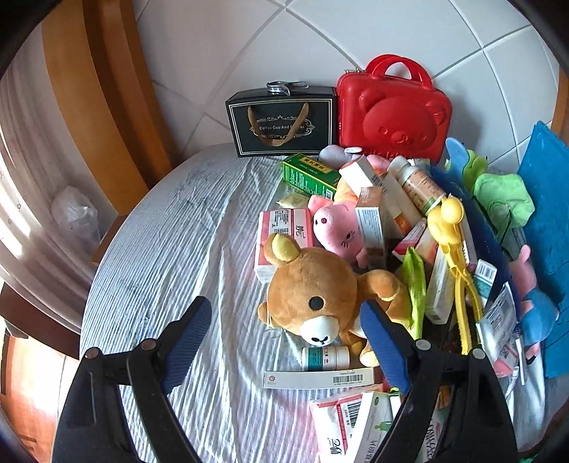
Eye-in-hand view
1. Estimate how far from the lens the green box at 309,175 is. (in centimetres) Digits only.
42.1
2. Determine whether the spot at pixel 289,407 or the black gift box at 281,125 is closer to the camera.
spot at pixel 289,407
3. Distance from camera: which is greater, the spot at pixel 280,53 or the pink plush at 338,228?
spot at pixel 280,53
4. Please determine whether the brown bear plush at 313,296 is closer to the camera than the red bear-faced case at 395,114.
yes
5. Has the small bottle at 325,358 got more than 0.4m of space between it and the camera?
no
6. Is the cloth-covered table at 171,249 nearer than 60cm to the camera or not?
yes
